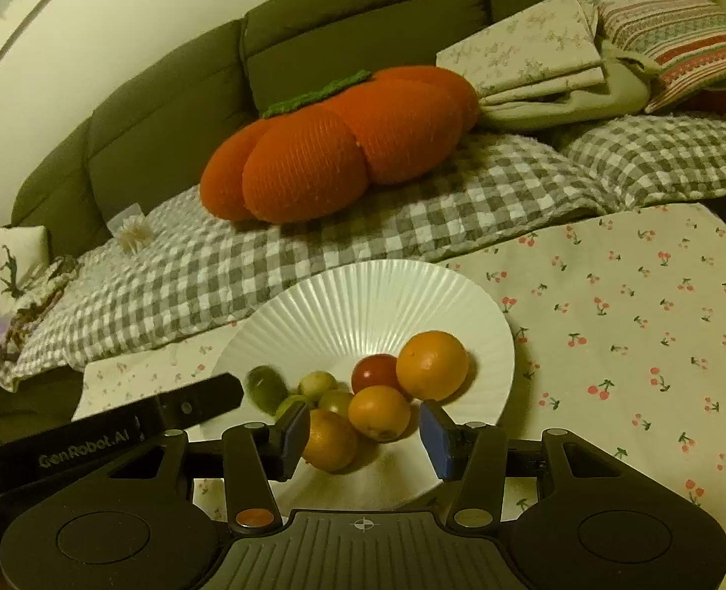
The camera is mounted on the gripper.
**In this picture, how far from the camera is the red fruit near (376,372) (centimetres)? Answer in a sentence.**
From where the picture was taken, the red fruit near (376,372) is about 22.2 centimetres away.

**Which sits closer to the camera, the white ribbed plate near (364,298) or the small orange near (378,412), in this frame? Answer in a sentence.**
Between the white ribbed plate near (364,298) and the small orange near (378,412), the one more in the foreground is the small orange.

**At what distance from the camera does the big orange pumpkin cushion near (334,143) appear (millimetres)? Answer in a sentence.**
The estimated depth of the big orange pumpkin cushion near (334,143) from the camera is 323 millimetres.

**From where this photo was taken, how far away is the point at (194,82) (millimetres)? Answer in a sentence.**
The point at (194,82) sits 761 millimetres from the camera.

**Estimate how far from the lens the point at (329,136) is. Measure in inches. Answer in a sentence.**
The point at (329,136) appears at a camera distance of 12.8 inches.

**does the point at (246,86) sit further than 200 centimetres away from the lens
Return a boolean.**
false

